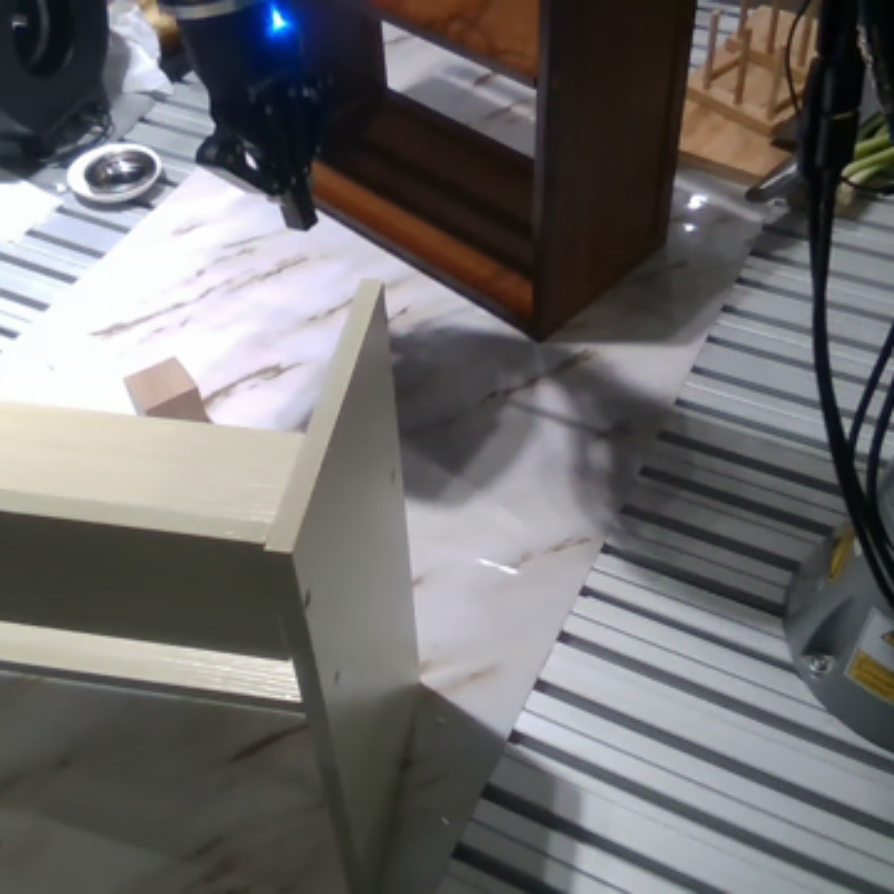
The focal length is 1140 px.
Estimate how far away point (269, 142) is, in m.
0.78
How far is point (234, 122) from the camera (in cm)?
75.6
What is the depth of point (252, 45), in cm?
72.3
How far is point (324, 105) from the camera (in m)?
0.82
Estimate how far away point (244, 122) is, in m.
0.76
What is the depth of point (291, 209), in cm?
82.7
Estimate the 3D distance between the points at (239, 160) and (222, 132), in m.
0.02
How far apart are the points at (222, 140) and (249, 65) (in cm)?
5.4
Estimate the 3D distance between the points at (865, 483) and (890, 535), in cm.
4.2
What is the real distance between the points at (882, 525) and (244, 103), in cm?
49.2
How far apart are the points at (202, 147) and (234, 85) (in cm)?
4.6
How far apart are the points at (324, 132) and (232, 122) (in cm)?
8.9
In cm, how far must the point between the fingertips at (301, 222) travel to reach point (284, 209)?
2.6
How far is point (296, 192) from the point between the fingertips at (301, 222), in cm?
3.3
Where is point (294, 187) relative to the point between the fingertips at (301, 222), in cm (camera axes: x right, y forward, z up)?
-0.1, -3.3, 1.8
